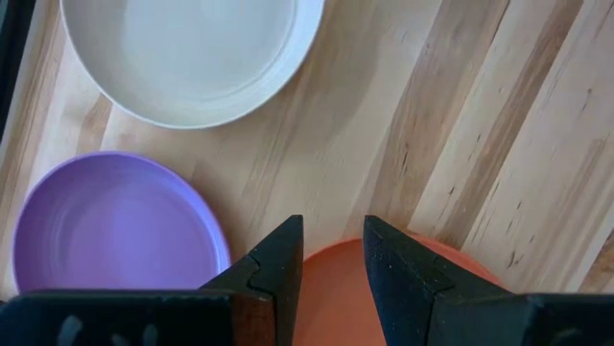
Would you be wrong to say the cream-white plate at 188,61 is in neither the centre nor the right of the picture?
(A) yes (B) no
(B) no
With the camera held level facing north, which way from centre lies the purple plate at 118,231, west or east?
(A) west (B) east
(A) west
